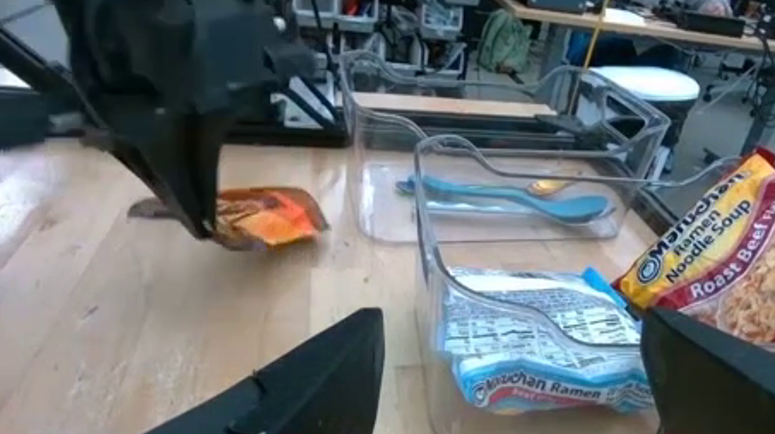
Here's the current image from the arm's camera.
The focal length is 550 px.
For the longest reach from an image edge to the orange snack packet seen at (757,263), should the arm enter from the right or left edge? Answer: left
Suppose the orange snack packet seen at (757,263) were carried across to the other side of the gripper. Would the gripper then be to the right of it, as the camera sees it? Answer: yes
